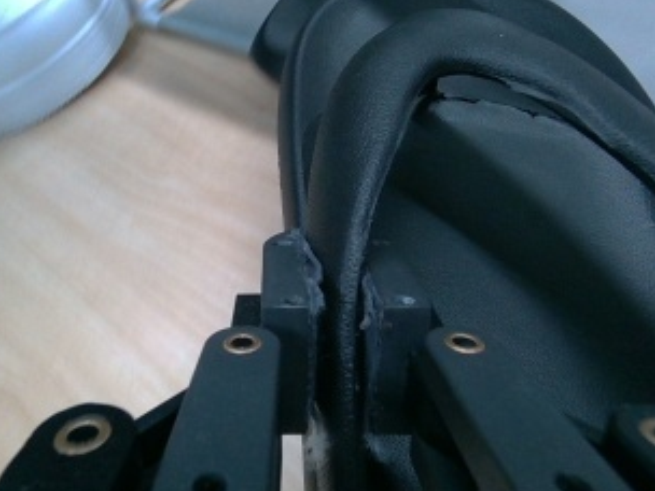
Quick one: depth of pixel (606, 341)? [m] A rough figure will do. Its depth is about 0.14 m.
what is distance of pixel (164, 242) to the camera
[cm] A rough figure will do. It's roughly 22 cm from the lens.
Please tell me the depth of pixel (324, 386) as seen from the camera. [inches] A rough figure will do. Its depth is about 3 in.
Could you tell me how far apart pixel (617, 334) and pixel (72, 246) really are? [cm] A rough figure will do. Around 23 cm.
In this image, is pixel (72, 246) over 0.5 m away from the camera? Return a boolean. False
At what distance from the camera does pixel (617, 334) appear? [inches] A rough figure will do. Maybe 5 in.
